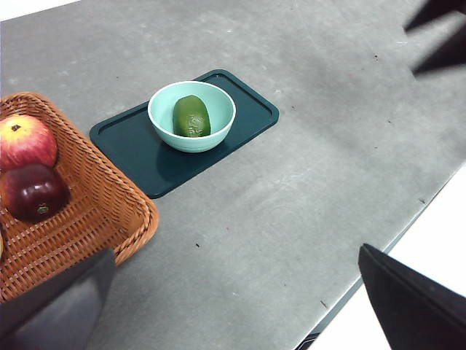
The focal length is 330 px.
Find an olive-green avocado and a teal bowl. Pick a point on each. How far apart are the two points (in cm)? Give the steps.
Olive-green avocado: at (191, 117), depth ≈ 46.0 cm
Teal bowl: at (219, 130), depth ≈ 44.6 cm
Gap in the image plane ≈ 4.5 cm
Depth gap = 46.0 - 44.6 = 1.4 cm
Distance = √(gap in the image plane² + depth gap²) = √(4.5² + 1.4²) = 4.7 cm
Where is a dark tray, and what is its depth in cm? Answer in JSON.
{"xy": [132, 146], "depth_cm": 48.1}
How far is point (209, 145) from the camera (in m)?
0.459
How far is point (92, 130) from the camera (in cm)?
49.1
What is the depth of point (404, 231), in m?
0.435
